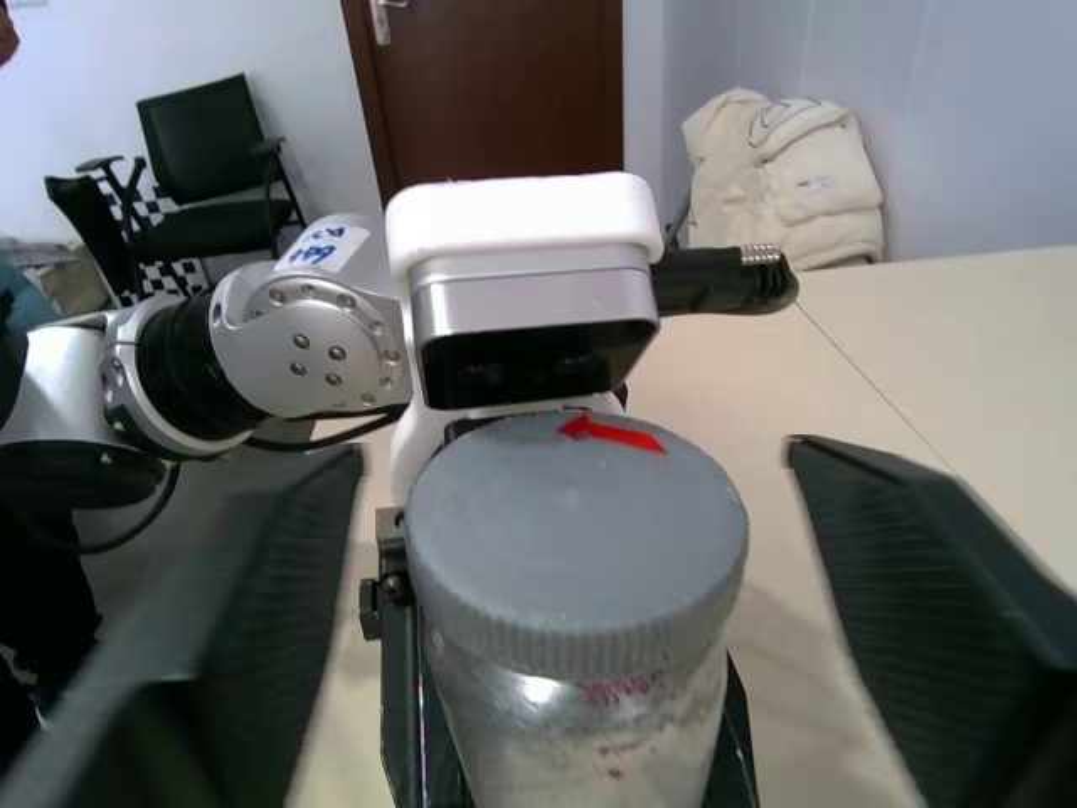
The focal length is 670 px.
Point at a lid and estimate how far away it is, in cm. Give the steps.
Location: (578, 542)
Opposite edges: (408, 546), (746, 546)
Span in the image = 746 - 408 = 338 px
Real span: about 4.0 cm
Depth = focal length * real span / span in the image = 670 * 4.0 / 338 = 7.9 cm
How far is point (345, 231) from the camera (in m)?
0.224
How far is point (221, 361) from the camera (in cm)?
22.6
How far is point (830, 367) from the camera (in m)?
0.506
